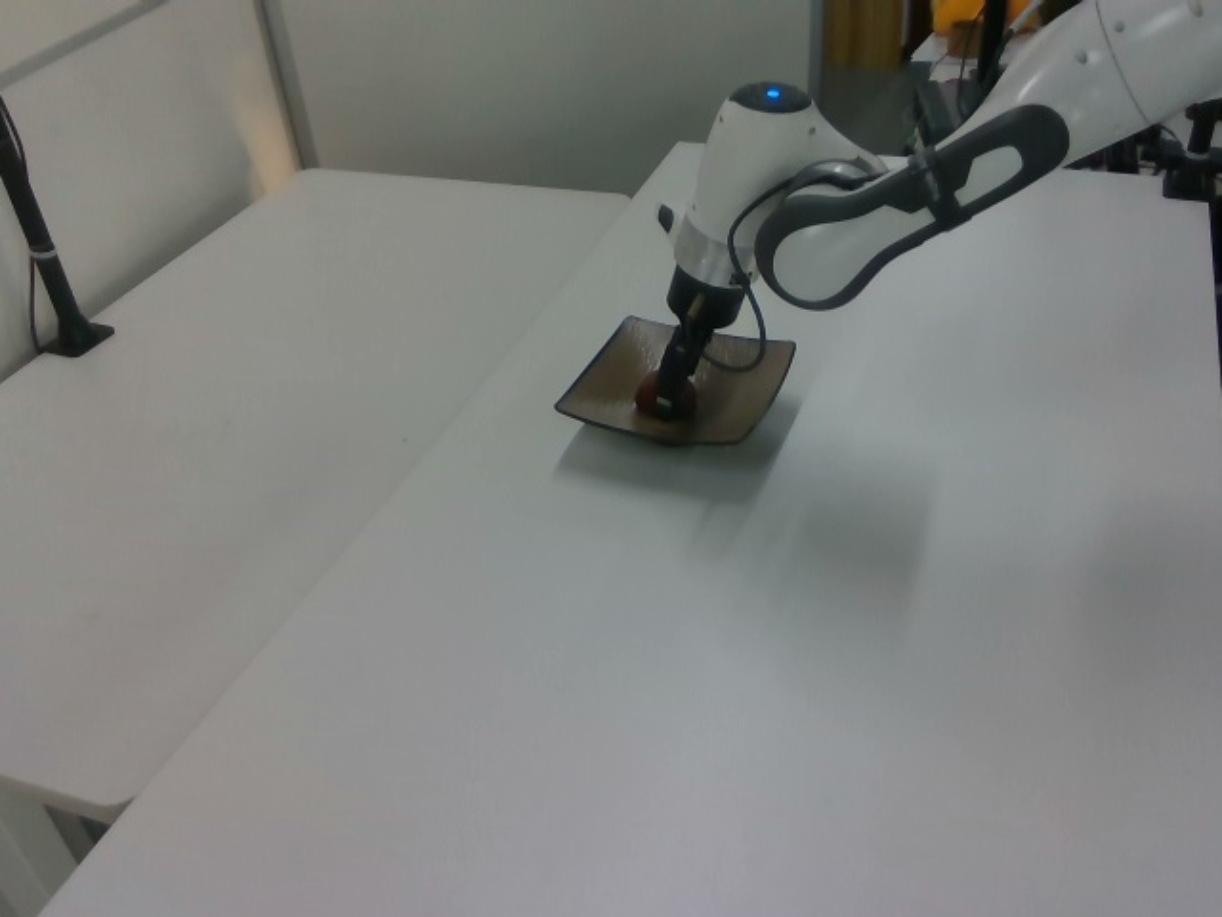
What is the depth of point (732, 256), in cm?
108.0
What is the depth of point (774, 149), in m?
1.009
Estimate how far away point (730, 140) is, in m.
1.016
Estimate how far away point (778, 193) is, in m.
1.043
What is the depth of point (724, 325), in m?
1.148
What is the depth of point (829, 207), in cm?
94.8
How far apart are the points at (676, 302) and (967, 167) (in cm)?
32.8
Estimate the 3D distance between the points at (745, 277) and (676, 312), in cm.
8.5
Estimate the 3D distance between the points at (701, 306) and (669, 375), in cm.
7.4
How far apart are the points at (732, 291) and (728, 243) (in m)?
0.065
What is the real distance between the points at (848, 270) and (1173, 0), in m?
0.298
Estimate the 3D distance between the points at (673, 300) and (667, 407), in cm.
11.2
